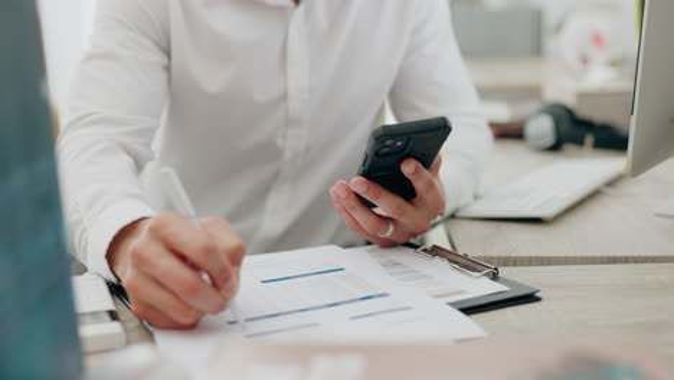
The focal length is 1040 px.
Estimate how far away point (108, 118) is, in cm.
105.4
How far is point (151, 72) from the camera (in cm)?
114.4
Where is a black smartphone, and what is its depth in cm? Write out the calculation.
Location: (401, 150)
Opposite edges: (359, 196), (445, 118)
Size in pixels = √((445 − 359)² + (196 − 118)²) = 116 px
Physical size ≈ 10.4 cm
Depth = focal length × physical size ÷ size in pixels = 1040 × 10.4 ÷ 116 = 93.2 cm
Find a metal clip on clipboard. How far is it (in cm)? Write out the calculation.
Location: (460, 261)
Opposite edges: (418, 248), (497, 275)
Size in pixels = √((497 − 418)² + (275 − 248)²) = 83 px
Physical size ≈ 7.6 cm
Depth = focal length × physical size ÷ size in pixels = 1040 × 7.6 ÷ 83 = 95.2 cm
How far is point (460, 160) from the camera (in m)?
1.234
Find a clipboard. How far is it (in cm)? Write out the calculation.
Location: (477, 272)
Opposite edges: (406, 243), (537, 301)
Size in pixels = √((537 − 406)² + (301 − 243)²) = 143 px
Physical size ≈ 12.2 cm
Depth = focal length × physical size ÷ size in pixels = 1040 × 12.2 ÷ 143 = 88.7 cm
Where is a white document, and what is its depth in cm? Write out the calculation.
Location: (320, 307)
Opposite edges: (156, 333), (473, 321)
Size in pixels = √((473 − 156)² + (333 − 321)²) = 317 px
Physical size ≈ 25.6 cm
Depth = focal length × physical size ÷ size in pixels = 1040 × 25.6 ÷ 317 = 84.0 cm
